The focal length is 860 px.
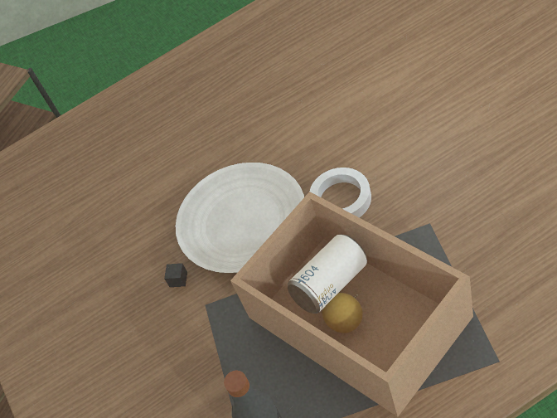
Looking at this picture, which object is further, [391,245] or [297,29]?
[297,29]

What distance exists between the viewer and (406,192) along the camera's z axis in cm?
151.6

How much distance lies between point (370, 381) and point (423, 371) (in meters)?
0.092

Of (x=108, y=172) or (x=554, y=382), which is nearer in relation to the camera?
(x=554, y=382)

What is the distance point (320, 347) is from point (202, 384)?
0.731 ft

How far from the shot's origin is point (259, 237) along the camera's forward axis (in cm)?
152.4

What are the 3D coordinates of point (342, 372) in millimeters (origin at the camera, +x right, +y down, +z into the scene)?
(96, 246, 1303)

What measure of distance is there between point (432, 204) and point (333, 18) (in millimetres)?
532

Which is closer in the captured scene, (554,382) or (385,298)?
(554,382)

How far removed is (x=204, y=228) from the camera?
1.562 meters

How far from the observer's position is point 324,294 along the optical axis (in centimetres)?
131.1

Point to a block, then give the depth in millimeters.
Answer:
[176, 275], 1484 millimeters

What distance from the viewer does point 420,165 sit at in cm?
154.4

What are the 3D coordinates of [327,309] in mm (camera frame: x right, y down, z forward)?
(76, 156, 1343)

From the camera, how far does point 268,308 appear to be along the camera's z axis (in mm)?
1316

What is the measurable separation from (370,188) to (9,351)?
69.9cm

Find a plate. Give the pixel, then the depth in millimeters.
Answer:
[234,214], 1566 millimeters

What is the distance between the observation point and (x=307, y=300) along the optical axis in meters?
1.316

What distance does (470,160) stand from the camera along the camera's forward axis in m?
1.526

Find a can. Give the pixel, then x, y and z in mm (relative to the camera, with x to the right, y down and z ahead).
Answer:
(326, 274), at (74, 99, 1317)
